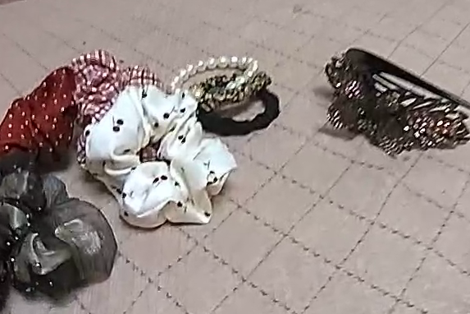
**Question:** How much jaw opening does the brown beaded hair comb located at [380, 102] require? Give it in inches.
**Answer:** approximately 1.9 inches

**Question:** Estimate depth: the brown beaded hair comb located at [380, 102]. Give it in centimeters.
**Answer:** approximately 28.3 centimeters

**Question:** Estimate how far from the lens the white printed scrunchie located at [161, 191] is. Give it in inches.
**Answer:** approximately 9.8 inches

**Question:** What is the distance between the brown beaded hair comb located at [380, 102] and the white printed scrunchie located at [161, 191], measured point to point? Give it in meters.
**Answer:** approximately 0.132 meters

